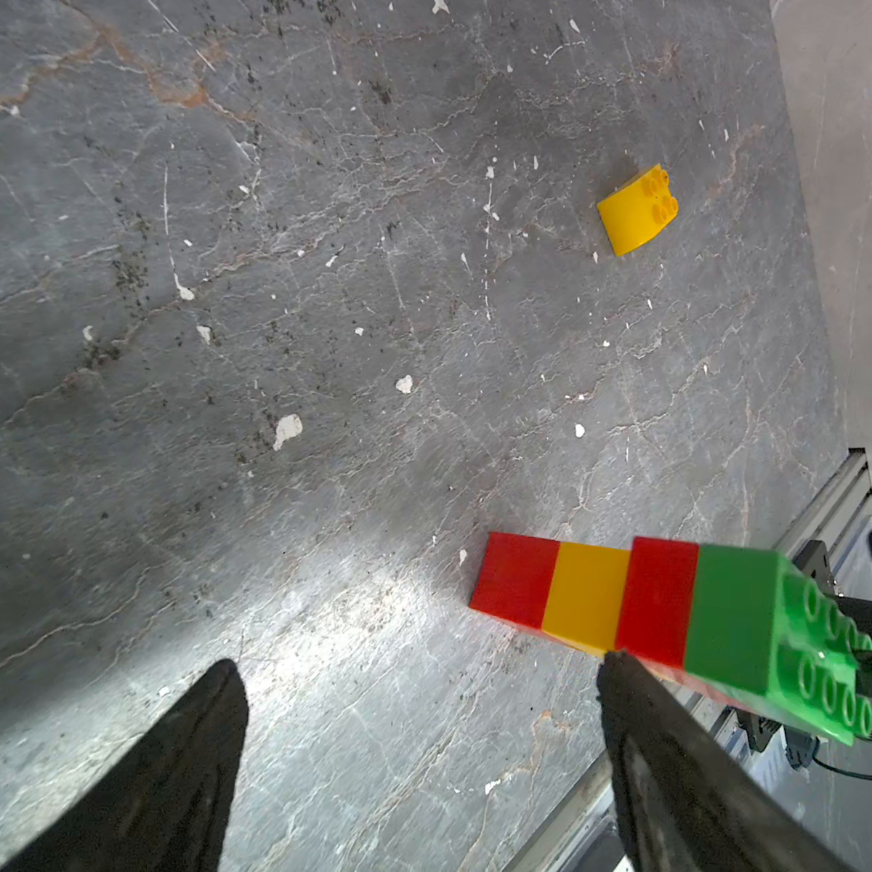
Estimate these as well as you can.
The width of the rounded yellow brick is 3.3 cm.
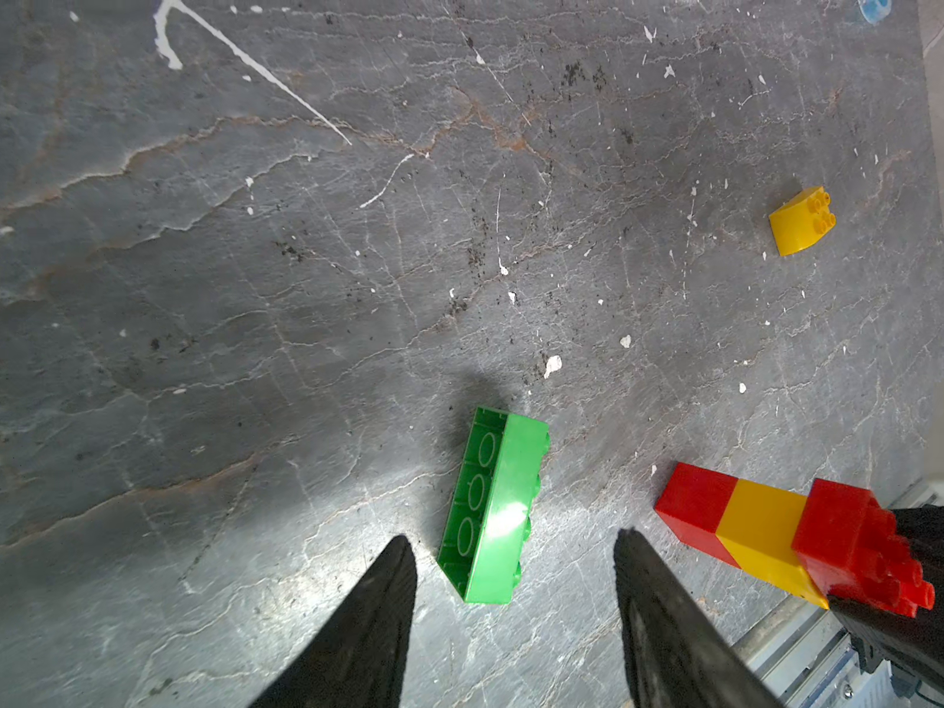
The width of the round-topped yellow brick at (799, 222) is 5.0 cm.
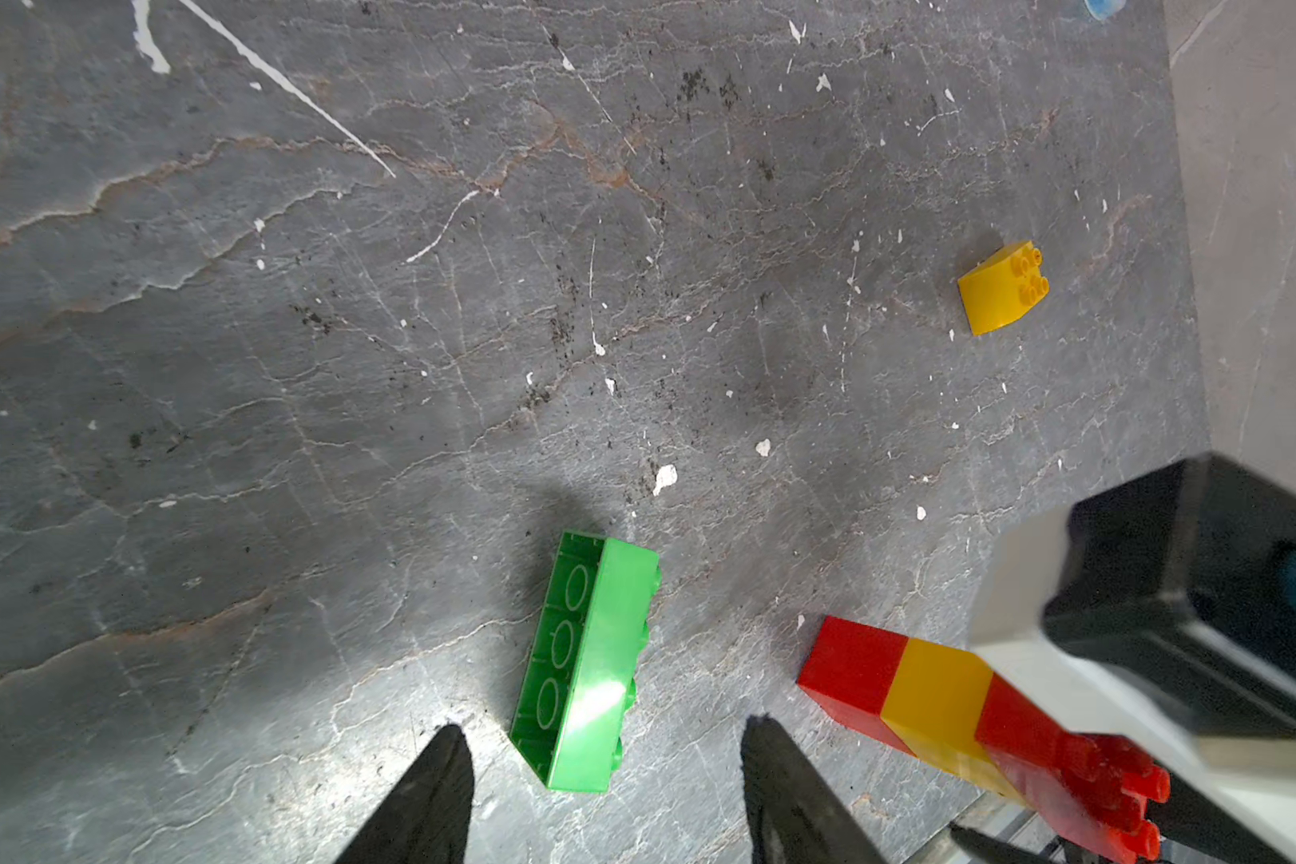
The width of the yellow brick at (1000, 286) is 4.7 cm.
